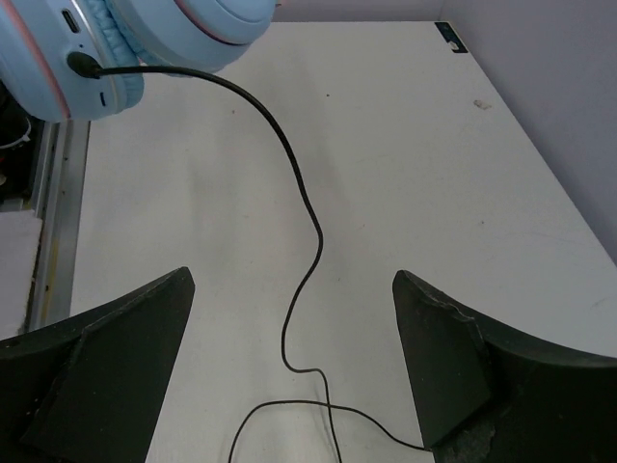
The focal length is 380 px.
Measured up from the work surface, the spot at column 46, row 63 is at 0.306 meters.
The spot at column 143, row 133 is 0.000 meters above the work surface.
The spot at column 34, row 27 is 0.317 meters above the work surface.
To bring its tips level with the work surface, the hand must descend 0.278 meters.
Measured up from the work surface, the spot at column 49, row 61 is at 0.306 meters.
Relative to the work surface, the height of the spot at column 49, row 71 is 0.303 meters.
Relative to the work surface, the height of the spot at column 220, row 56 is 0.304 meters.
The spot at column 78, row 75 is 0.300 meters above the work surface.
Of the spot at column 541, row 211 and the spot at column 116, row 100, the spot at column 116, row 100 is higher.
